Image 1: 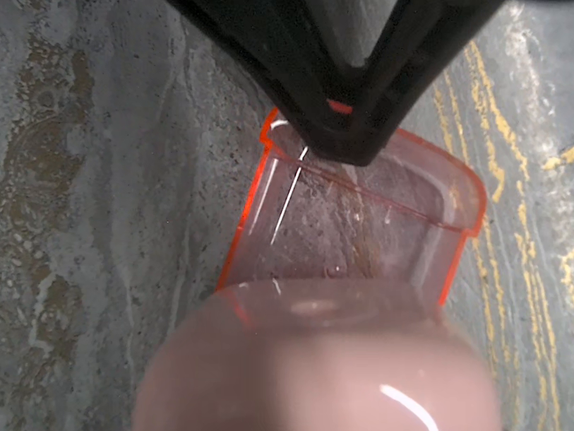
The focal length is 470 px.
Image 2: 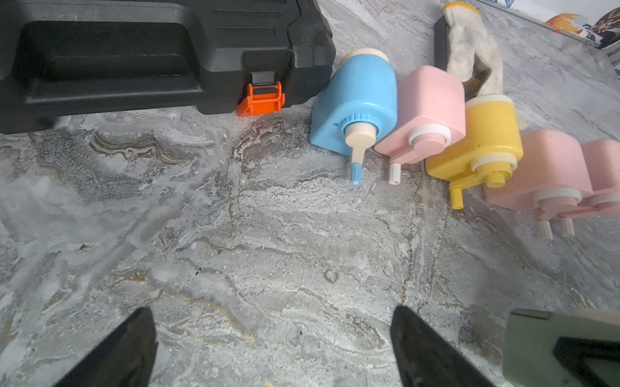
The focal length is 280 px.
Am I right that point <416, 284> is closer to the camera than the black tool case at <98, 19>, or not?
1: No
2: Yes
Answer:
1: No
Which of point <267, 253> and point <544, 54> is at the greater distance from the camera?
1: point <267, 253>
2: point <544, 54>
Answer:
2: point <544, 54>
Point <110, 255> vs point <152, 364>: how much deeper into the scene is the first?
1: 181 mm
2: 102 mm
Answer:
2: 102 mm
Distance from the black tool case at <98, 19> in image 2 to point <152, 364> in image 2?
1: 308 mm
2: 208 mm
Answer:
2: 208 mm
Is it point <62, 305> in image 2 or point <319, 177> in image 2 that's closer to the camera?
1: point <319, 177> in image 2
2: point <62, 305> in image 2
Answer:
2: point <62, 305> in image 2
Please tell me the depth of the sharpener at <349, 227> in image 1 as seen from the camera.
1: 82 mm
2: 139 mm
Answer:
2: 139 mm
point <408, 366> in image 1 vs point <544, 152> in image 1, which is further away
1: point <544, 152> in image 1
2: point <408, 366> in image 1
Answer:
1: point <544, 152> in image 1
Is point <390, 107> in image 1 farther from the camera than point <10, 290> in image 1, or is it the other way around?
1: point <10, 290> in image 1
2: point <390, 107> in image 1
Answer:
1: point <10, 290> in image 1
